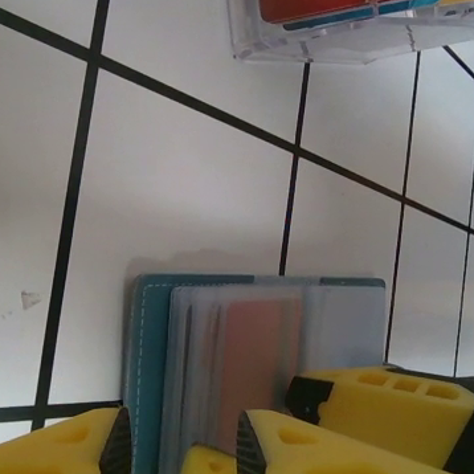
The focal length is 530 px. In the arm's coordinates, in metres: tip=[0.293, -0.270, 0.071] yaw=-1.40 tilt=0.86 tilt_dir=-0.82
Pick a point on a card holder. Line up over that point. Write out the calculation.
Card holder: pixel (144, 359)
Going straight down, the gripper lands at: (21, 367)
Gap right in the picture ~ 0.037 m
Gap up in the picture ~ -0.002 m
Picture right, in the arm's axes = (cos(yaw), sin(yaw)) = (cos(-1.40), sin(-1.40)) = (0.170, -0.985)
Picture up, in the arm's axes = (-sin(yaw), cos(yaw)) = (0.985, 0.170)
Move = gap right * picture right + gap up * picture up = 0.037 * (0.170, -0.985) + (-0.002) * (0.985, 0.170) = (0.004, -0.037) m
New position = tip + move = (0.293, -0.270) + (0.004, -0.037) = (0.297, -0.307) m
Distance to move = sqrt(0.004**2 + (-0.037)**2) = 0.037 m
Lined up already (within 0.02 m)? 0.037 >= 0.02, so no
